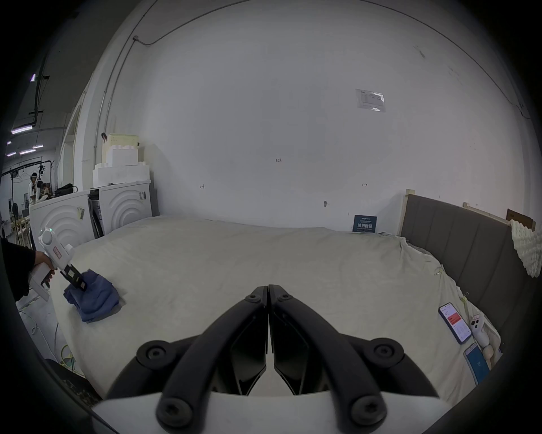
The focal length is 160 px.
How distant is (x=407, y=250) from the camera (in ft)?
2.060

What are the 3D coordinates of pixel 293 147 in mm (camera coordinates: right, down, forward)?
(150, -477, 1030)

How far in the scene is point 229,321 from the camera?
0.207 ft

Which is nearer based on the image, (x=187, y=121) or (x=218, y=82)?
(x=218, y=82)

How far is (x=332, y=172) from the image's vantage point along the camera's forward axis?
1012mm

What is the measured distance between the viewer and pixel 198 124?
1.131 m

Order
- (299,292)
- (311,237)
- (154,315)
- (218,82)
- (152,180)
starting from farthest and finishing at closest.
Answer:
1. (152,180)
2. (218,82)
3. (311,237)
4. (299,292)
5. (154,315)

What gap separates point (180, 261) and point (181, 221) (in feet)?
2.044

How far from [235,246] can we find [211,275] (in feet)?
0.809

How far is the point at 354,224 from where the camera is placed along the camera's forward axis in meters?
1.050

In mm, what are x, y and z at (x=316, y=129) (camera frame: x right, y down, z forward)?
(307, -602, 962)

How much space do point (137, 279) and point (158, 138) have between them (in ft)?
4.899

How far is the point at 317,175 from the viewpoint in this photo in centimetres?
103.7

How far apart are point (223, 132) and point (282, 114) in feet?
1.562

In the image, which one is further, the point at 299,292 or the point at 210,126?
the point at 210,126

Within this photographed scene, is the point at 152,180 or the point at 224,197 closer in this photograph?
the point at 224,197

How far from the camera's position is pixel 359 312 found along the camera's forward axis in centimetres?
35.0

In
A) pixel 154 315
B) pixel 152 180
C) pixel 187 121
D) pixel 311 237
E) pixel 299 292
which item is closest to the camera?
pixel 154 315

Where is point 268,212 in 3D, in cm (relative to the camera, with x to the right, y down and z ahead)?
(-2.4, -3.8, 117.4)

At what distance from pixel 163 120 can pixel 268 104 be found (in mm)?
1120

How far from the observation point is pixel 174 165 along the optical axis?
127.6cm

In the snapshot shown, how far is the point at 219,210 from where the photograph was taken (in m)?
1.264

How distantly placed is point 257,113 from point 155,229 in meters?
1.091
